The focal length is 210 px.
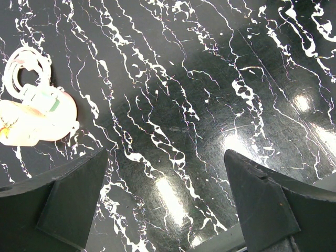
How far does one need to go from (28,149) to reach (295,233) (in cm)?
45.4

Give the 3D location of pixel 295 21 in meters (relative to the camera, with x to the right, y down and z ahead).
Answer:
(0.217, -0.181, 0.346)

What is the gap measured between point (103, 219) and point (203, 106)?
26.1 cm

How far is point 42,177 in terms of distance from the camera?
9.0 centimetres

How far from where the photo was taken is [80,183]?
105mm

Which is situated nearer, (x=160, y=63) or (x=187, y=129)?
(x=187, y=129)

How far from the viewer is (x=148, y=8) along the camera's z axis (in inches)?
15.55

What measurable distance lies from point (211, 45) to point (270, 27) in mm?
105

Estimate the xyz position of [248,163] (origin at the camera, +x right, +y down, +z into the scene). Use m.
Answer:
(0.044, 0.020, 0.113)

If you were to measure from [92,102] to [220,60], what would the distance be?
246mm

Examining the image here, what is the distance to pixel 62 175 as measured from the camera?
92 mm

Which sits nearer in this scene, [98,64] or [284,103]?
[284,103]

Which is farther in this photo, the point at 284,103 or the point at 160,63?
the point at 160,63

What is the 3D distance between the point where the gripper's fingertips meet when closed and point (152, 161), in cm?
20.9

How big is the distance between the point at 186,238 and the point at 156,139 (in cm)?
16.7

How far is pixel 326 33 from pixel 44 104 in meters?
0.48

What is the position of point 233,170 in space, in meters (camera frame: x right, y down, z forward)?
(0.042, 0.028, 0.133)

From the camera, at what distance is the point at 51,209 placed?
0.08m

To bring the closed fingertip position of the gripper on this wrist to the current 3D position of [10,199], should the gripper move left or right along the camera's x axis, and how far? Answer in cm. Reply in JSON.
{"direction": "left", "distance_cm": 4.4}

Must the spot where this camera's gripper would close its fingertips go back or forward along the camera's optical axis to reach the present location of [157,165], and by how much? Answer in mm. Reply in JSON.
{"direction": "forward", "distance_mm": 202}

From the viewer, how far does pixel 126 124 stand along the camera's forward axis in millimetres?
370

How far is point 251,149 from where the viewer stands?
330 millimetres

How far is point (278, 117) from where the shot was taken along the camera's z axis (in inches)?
12.98

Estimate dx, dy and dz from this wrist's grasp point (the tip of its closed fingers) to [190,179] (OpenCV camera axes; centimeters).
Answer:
(3.8, 6.6, 19.0)

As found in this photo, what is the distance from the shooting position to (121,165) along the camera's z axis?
362mm
